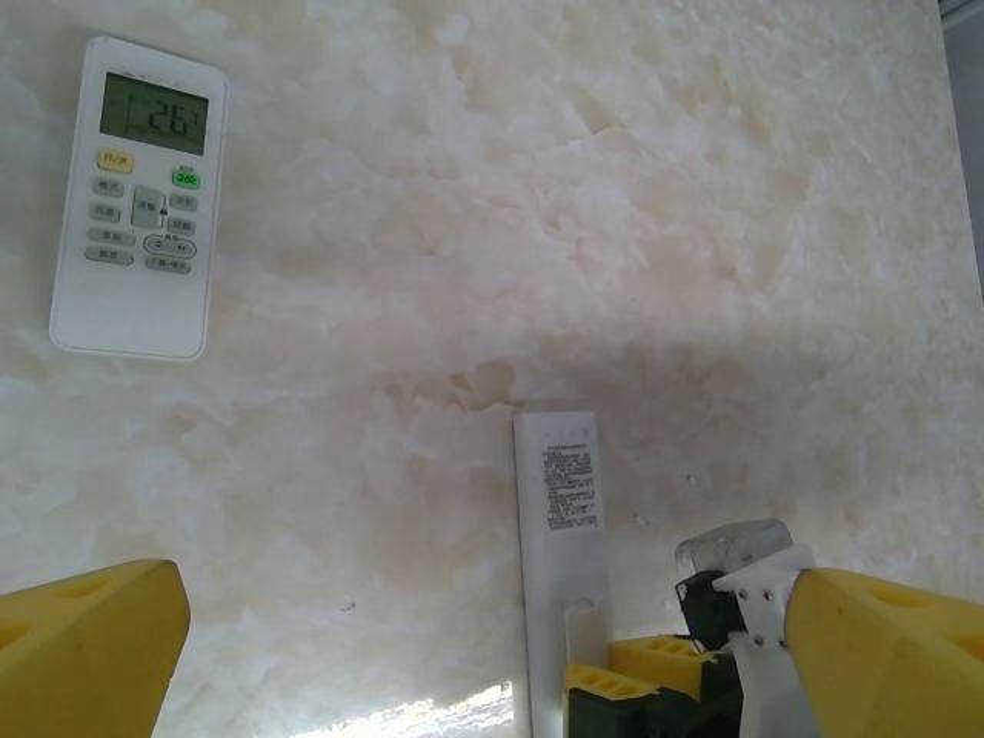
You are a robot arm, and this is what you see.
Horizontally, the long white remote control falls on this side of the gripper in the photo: left
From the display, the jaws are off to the right as seen in the photo.
